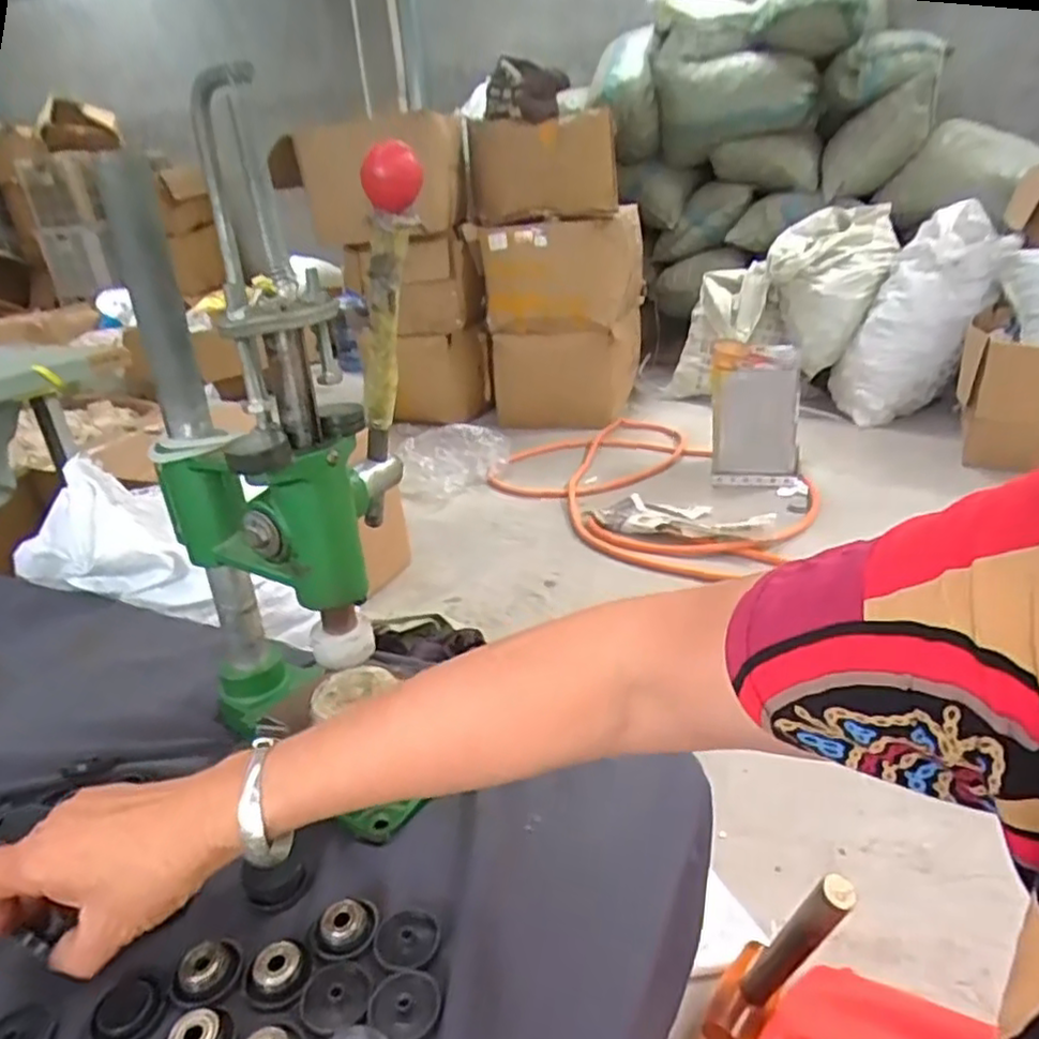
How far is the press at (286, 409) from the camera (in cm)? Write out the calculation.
Edge pixels: (201, 69), (362, 665)
Actual span ≈ 38.9 cm
Span in the image = √((362 − 201)² + (665 − 69)²) = 617 px
Focal length ≈ 730 px
Depth = focal length × actual span ÷ span in the image = 730 × 38.9 ÷ 617 = 46.0 cm
